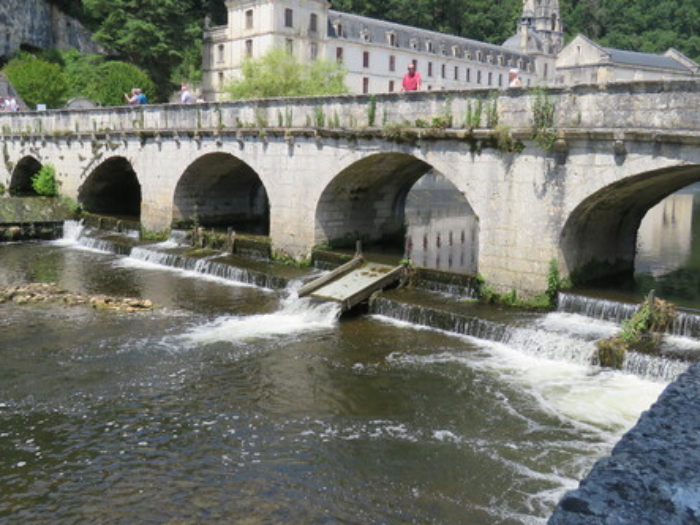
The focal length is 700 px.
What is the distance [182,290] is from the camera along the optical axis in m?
18.2

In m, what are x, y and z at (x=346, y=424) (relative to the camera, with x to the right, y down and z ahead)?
(-0.05, 2.32, 10.21)

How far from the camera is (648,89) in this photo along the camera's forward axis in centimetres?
1295

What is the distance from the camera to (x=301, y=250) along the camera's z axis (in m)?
20.2

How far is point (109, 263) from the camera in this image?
21.8 meters

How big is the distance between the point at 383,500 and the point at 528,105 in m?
9.63

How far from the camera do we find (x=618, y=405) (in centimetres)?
1064

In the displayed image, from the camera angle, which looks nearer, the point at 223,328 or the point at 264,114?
the point at 223,328

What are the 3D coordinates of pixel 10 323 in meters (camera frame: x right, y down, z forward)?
(-7.28, 1.29, 14.97)

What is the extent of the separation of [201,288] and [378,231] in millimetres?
6214

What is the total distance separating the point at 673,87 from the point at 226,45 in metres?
52.0

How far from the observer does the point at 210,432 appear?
9941 mm

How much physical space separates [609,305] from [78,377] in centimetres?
1001

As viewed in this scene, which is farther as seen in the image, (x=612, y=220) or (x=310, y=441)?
(x=612, y=220)

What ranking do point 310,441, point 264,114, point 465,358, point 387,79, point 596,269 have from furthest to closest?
point 387,79, point 264,114, point 596,269, point 465,358, point 310,441

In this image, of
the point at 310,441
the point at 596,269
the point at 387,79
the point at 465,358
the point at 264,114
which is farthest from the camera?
the point at 387,79

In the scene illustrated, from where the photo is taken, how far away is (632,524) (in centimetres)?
202

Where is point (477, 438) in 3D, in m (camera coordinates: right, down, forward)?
(1.74, 2.38, 9.71)

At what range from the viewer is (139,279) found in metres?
19.5

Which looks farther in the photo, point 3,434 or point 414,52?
point 414,52

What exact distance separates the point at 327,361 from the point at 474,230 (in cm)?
1704

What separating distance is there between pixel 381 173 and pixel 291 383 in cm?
985

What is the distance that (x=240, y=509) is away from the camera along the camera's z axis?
8020 mm
